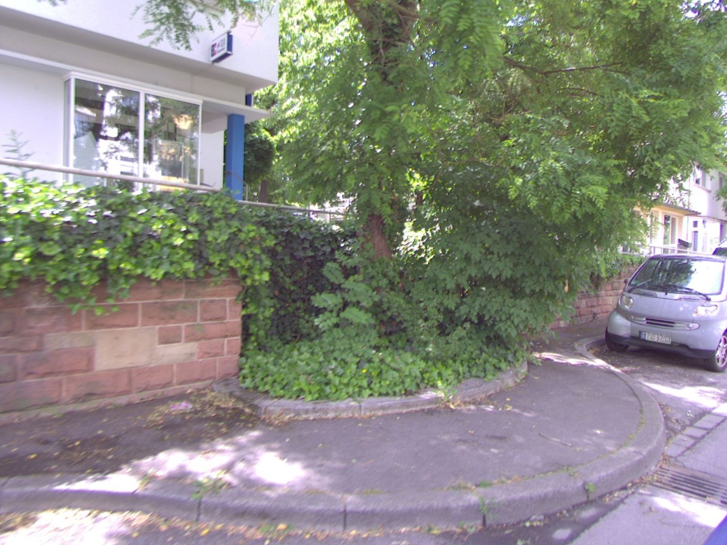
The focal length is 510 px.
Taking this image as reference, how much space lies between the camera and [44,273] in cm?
339

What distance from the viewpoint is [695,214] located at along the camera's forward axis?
26.6 meters

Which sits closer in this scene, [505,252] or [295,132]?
[295,132]

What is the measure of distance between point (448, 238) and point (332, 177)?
4.90 ft

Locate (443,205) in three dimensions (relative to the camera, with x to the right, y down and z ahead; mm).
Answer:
(862, -703, 5588)

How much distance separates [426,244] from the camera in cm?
576

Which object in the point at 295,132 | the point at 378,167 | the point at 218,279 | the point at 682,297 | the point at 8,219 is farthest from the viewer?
the point at 682,297

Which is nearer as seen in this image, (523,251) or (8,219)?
(8,219)

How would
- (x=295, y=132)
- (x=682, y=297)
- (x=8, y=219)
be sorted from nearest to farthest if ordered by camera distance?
(x=8, y=219), (x=295, y=132), (x=682, y=297)

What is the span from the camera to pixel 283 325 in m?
5.89

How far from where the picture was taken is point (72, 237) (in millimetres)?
3582

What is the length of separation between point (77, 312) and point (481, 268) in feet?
11.8

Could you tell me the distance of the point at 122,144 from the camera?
12157 mm

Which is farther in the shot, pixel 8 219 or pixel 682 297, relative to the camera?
pixel 682 297

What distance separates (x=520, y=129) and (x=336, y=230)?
3.06 meters

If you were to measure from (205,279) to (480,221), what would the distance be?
9.25ft

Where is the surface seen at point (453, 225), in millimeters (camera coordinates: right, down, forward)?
(948, -481, 5503)

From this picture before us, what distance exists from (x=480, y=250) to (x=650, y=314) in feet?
11.4

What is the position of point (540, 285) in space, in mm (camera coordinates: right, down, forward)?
(1779, 117, 5266)

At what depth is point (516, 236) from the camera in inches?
201

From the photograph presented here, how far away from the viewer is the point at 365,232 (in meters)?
5.57

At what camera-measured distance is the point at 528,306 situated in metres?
5.31

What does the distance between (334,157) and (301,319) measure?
2122 millimetres
